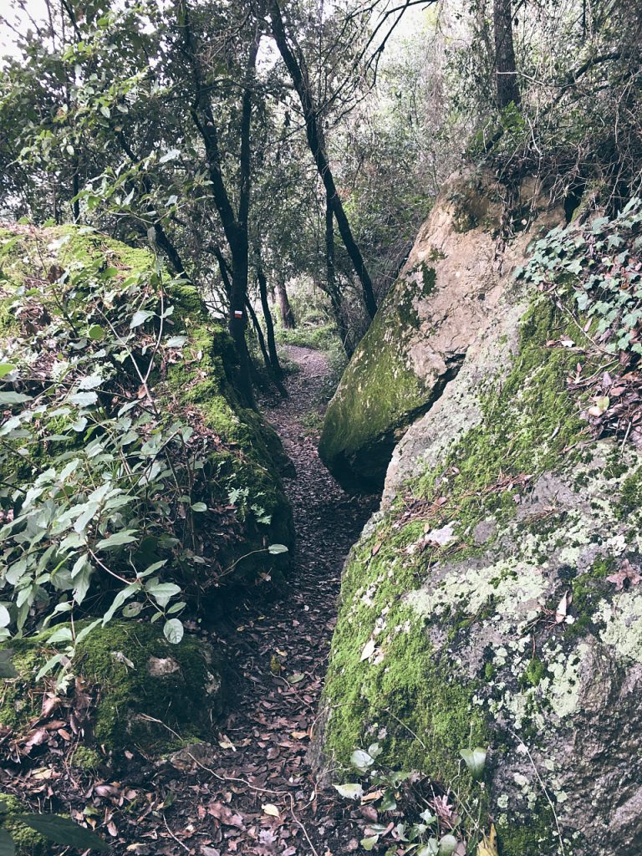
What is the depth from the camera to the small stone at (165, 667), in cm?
320.7
